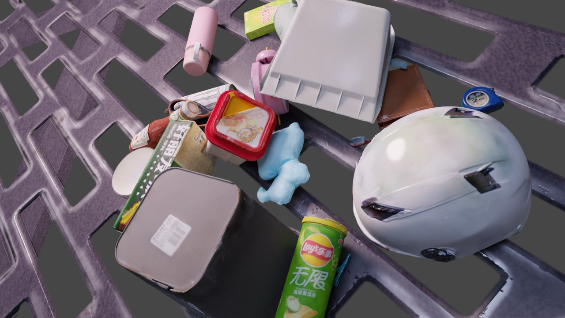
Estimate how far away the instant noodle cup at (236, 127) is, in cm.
77.0
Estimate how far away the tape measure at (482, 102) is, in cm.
68.1
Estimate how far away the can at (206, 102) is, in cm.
91.0
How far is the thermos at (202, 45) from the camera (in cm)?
102.9
